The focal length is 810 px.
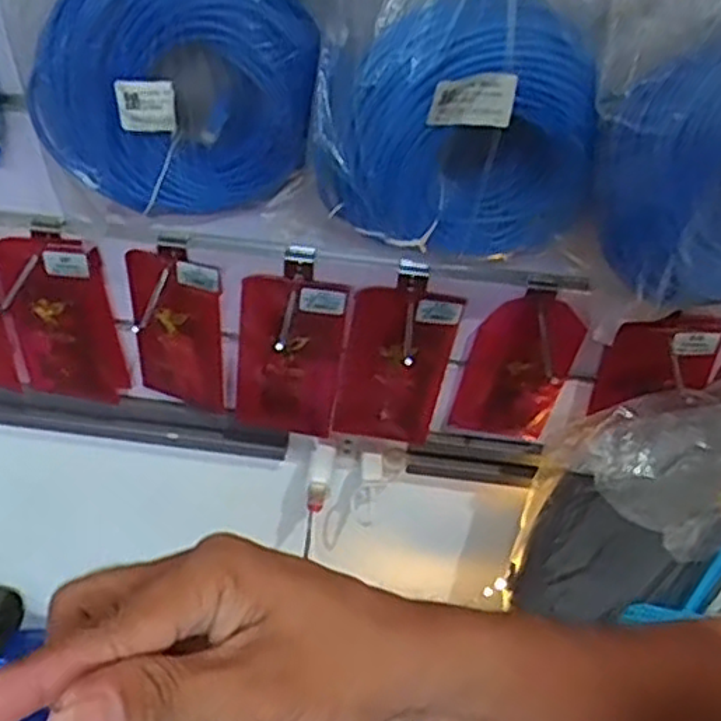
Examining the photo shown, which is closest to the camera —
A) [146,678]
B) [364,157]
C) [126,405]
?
[146,678]

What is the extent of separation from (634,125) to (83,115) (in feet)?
1.08

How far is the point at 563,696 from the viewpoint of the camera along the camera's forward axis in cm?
31.4

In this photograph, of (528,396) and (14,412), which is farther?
(14,412)

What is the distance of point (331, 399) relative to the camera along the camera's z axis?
69.8 centimetres

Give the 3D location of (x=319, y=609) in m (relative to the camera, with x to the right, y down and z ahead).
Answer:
(-0.013, 0.083, 0.266)

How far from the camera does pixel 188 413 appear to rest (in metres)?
0.77

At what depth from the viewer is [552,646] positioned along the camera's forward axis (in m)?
0.32

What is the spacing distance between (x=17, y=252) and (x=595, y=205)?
0.45m

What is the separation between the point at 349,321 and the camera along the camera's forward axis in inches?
25.37

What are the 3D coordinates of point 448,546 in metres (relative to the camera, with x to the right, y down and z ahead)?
(0.102, 0.215, 0.930)

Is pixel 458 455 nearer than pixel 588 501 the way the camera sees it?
No

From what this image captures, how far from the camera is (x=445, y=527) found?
90.1 centimetres

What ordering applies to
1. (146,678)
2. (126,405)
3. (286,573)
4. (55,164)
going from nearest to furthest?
(146,678) < (286,573) < (55,164) < (126,405)

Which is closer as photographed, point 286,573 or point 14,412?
point 286,573

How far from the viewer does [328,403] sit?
27.63 inches

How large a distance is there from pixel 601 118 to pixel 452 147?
8.6cm

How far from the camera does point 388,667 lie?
27.2 centimetres

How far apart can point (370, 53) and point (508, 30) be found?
7.7cm

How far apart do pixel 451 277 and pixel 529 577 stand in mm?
323

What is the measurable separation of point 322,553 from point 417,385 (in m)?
0.34

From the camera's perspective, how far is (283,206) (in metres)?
0.53

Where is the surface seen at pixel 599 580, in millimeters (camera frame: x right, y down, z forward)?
(226, 208, 763)
